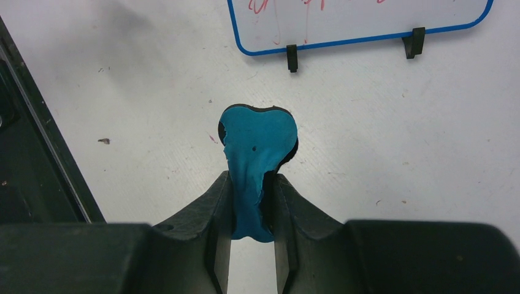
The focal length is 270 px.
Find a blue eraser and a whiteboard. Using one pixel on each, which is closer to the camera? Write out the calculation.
Blue eraser: at (259, 133), depth ~ 12.2 cm
Whiteboard: at (275, 24), depth ~ 33.2 cm
Comparison: 12.2 < 33.2
Answer: blue eraser
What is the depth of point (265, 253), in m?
0.328
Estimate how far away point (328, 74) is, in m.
0.356
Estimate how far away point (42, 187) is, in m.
0.403
